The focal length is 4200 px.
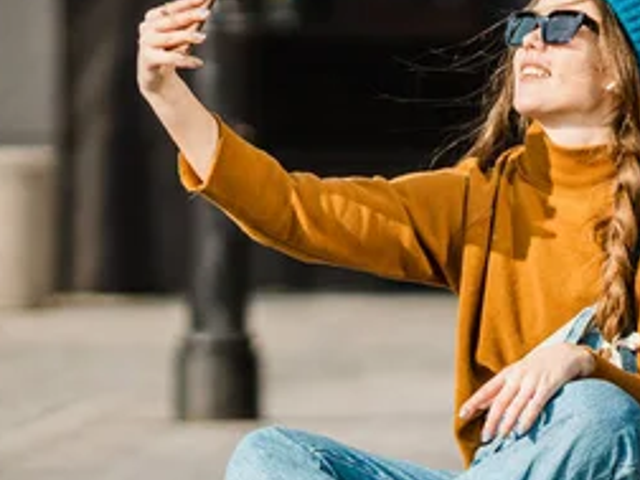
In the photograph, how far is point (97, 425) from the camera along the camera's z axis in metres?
16.3

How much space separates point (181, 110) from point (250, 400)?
8.42 meters

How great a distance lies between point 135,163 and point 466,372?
59.4 ft

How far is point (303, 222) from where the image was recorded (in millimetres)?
8248

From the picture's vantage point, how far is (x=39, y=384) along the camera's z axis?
61.9 feet

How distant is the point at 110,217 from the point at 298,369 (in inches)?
273

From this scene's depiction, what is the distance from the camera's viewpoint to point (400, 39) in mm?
26241

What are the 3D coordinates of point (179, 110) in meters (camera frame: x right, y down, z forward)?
(-0.27, -0.25, 8.03)

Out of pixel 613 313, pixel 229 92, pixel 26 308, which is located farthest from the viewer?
pixel 26 308

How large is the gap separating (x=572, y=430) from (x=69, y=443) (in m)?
7.72

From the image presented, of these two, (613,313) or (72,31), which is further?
(72,31)

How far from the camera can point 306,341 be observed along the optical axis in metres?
22.0

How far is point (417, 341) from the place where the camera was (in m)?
21.9

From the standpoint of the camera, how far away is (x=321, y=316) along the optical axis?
24455 millimetres

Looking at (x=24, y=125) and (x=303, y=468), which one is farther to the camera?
(x=24, y=125)

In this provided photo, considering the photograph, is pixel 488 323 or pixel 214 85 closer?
pixel 488 323

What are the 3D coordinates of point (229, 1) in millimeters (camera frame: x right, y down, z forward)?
(-346, -918, 16208)

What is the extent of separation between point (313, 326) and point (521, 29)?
596 inches

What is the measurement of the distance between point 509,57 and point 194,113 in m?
0.81

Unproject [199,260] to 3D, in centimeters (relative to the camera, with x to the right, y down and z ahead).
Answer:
(-48, 8, 1663)

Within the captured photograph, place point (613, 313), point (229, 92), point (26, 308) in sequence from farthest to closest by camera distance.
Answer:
point (26, 308) > point (229, 92) > point (613, 313)

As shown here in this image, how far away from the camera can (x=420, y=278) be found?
848cm

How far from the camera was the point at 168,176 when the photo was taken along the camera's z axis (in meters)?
26.3
